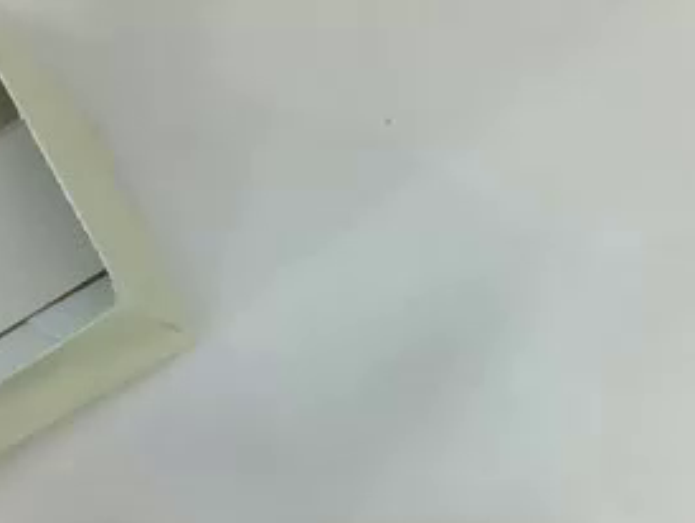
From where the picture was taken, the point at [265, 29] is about 25.7 cm away.
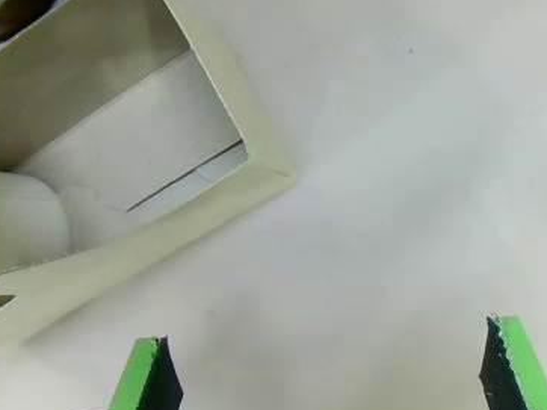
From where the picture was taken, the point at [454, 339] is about 22.6 cm away.
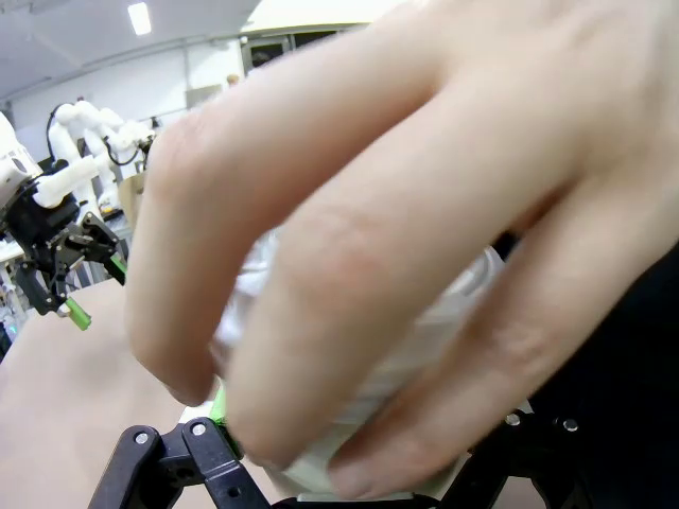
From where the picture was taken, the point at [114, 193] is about 247.5 cm away.
